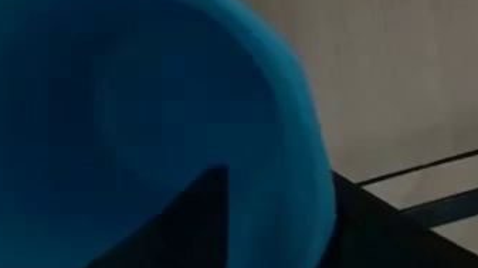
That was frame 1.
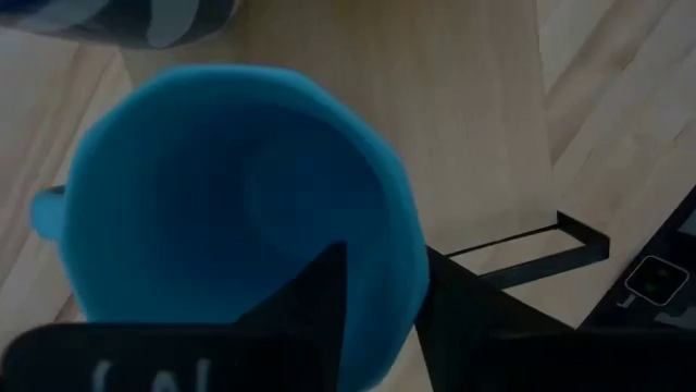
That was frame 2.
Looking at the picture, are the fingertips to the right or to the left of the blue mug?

Right.

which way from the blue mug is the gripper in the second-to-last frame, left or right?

Right.

